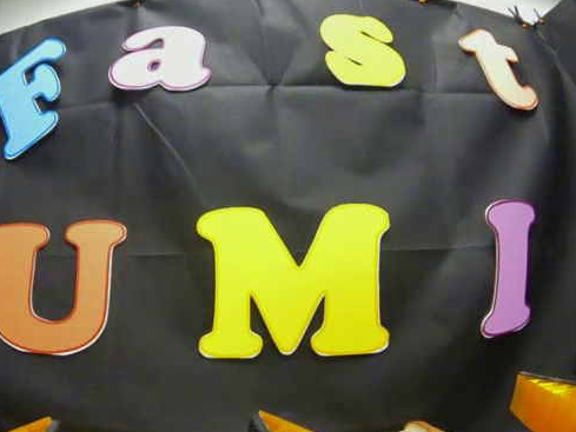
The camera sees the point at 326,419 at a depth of 21 in.
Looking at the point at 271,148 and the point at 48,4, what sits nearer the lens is the point at 271,148.
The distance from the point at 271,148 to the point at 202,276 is 11 in.
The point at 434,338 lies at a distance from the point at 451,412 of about 7 in.
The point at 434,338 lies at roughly 24 in from the camera.
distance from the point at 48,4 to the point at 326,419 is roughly 53 in
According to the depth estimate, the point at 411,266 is 24 in from the camera.
